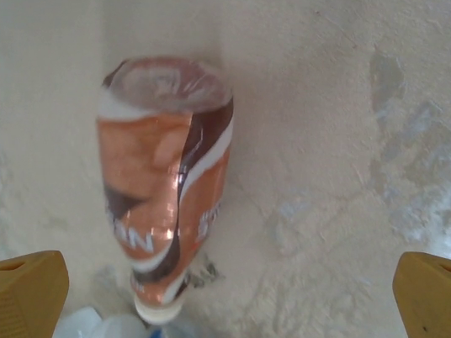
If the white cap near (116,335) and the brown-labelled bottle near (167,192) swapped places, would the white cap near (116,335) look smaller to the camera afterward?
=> no
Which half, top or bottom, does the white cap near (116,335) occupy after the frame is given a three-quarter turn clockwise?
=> bottom
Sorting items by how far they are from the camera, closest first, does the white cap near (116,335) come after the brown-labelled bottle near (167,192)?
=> yes
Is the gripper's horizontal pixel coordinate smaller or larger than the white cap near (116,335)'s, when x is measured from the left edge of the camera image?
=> larger
